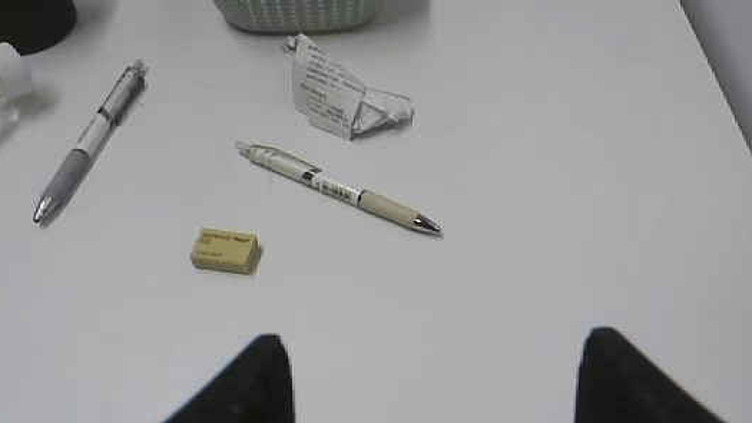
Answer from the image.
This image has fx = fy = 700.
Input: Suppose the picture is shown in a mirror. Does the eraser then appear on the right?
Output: Yes
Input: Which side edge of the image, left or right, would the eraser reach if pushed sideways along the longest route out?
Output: Right
